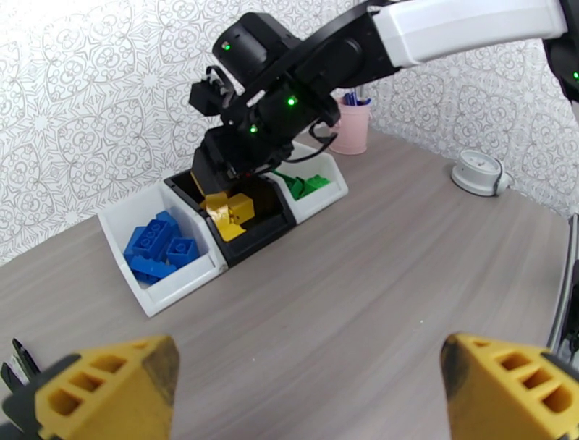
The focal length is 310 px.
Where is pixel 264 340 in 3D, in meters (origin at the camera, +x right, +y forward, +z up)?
(-0.043, 0.308, -0.143)

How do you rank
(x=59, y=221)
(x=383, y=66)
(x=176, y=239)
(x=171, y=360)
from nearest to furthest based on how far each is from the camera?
(x=171, y=360) → (x=383, y=66) → (x=176, y=239) → (x=59, y=221)

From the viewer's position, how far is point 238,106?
29.1 cm

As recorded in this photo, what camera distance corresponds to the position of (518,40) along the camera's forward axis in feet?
0.562

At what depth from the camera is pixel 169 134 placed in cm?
57.5

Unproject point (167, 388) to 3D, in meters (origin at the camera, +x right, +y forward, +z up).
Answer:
(-0.046, 0.079, -0.060)

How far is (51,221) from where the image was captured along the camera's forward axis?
446 millimetres

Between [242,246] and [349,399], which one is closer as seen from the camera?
[349,399]

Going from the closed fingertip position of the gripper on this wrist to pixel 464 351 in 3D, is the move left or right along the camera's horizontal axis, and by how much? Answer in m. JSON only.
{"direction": "right", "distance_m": 0.047}

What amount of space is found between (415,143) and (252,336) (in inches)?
28.14

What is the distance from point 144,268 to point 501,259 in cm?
51.8

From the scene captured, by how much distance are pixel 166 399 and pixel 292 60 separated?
253mm

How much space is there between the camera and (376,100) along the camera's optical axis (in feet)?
2.836

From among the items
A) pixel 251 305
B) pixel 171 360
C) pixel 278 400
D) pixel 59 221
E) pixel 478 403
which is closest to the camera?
pixel 478 403

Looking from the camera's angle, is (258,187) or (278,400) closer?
(278,400)

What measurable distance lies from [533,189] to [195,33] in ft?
2.808

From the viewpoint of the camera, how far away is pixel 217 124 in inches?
25.29

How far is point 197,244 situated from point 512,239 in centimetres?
50.9

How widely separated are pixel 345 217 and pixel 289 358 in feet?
0.852

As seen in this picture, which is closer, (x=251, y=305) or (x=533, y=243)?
(x=251, y=305)

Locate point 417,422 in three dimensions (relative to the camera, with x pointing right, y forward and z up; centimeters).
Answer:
(11.0, 21.9, -20.6)

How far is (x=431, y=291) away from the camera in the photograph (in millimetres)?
359

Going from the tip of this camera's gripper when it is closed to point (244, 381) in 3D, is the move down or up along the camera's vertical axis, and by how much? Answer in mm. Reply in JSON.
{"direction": "down", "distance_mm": 125}

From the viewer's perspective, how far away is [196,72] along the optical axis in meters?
0.550

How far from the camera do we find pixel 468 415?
64mm

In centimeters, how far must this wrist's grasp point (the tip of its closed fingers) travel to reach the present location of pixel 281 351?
23.2

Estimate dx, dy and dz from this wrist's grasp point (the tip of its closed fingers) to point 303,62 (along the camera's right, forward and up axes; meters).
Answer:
(-0.003, 0.143, 0.173)
